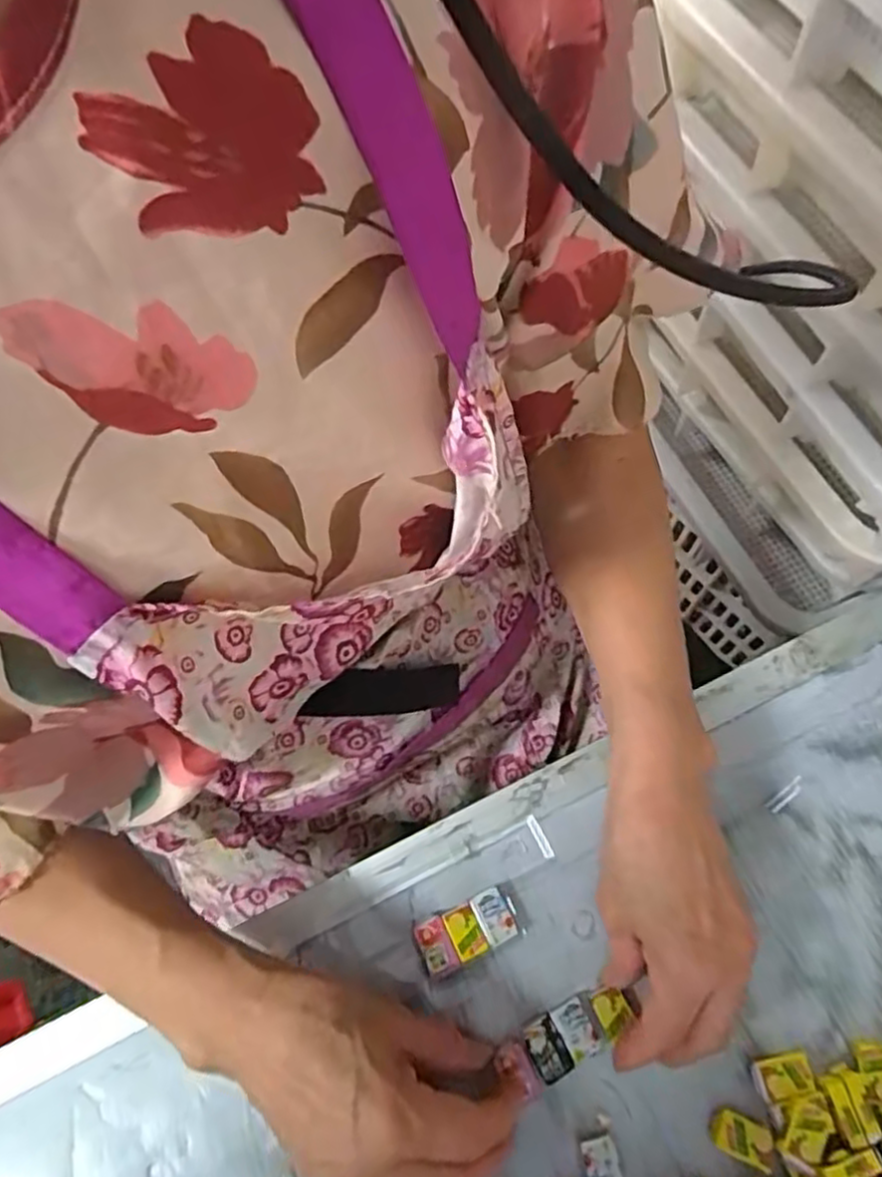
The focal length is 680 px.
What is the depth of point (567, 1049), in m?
0.341
